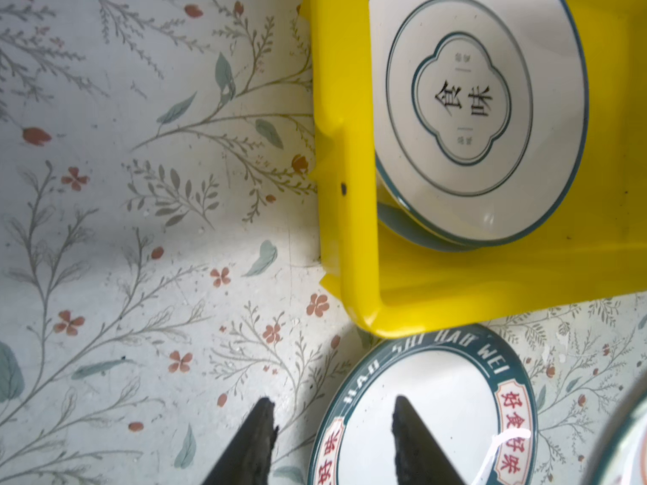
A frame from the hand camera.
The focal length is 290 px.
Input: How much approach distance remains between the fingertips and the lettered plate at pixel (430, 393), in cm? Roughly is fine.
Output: 9
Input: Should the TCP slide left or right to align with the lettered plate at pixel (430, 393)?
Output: right
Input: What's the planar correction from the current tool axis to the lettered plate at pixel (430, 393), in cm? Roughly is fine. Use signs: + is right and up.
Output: [8, -11]
